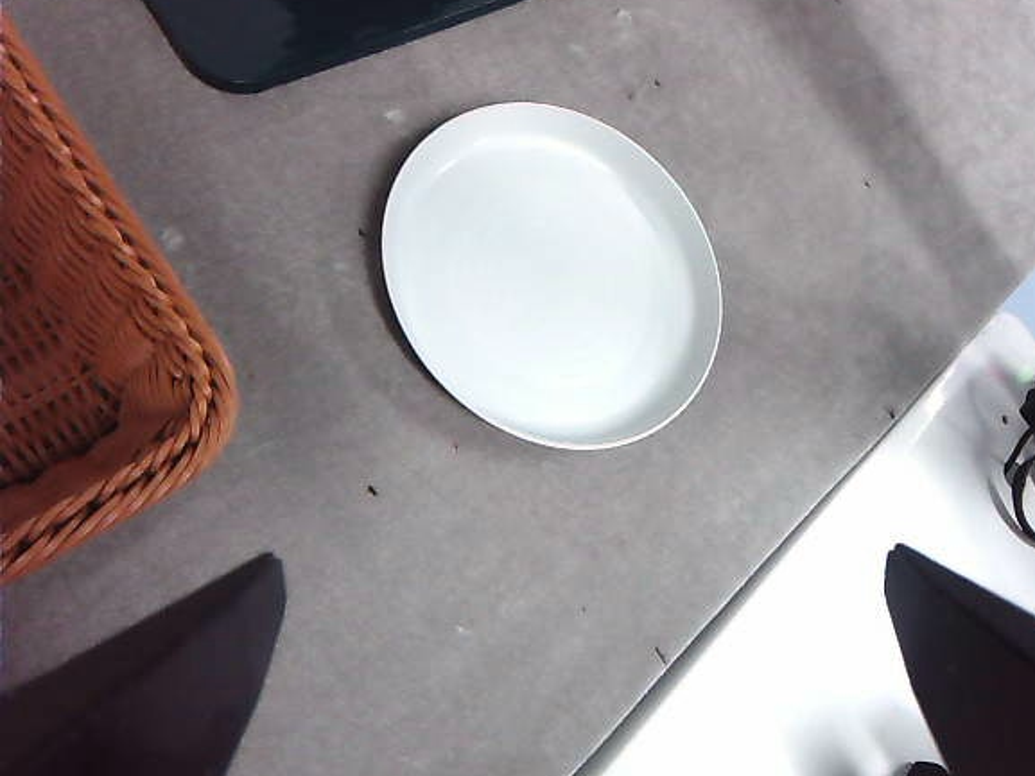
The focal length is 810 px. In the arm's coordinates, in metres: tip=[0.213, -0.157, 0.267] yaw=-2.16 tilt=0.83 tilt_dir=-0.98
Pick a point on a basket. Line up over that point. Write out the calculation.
Basket: pixel (90, 355)
Where the gripper would land: (361, 665)
Error right in the image: about -0.114 m
Error up in the image: about 0.108 m
Image right, in the arm's axes = (cos(yaw), sin(yaw)) = (cos(-2.16), sin(-2.16)) = (-0.556, -0.831)
Image up, in the arm's axes = (-sin(yaw), cos(yaw)) = (0.831, -0.556)
Move = error right * image right + error up * image up = -0.114 * (-0.556, -0.831) + 0.108 * (0.831, -0.556) = (0.153, 0.035) m
Goal = tip + move = (0.213, -0.157) + (0.153, 0.035) = (0.366, -0.122) m
Distance to move = sqrt(0.153^2 + 0.035^2) = 0.157 m
Lined up before moving (within 0.02 m)? 0.157 >= 0.02, so no
